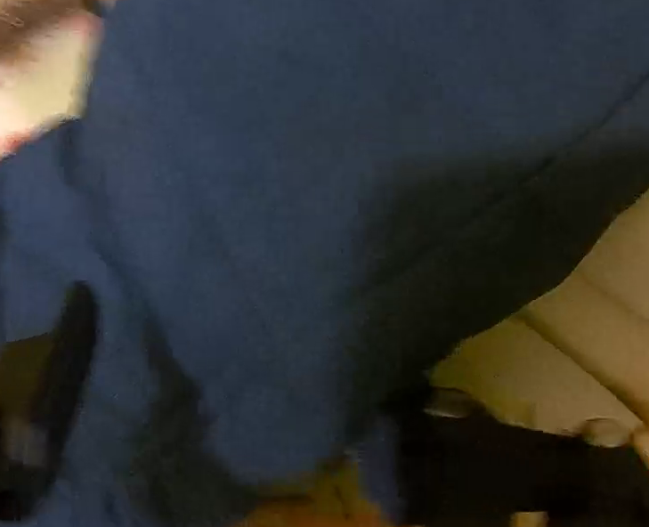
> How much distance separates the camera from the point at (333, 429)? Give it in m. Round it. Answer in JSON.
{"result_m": 0.09}
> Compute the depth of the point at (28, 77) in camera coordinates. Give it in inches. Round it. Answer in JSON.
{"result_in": 9}
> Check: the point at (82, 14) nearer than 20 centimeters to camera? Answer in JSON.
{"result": false}
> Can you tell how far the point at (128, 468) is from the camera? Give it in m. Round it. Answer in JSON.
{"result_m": 0.11}
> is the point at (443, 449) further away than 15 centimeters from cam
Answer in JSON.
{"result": false}
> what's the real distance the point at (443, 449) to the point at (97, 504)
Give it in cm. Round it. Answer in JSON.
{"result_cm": 7}
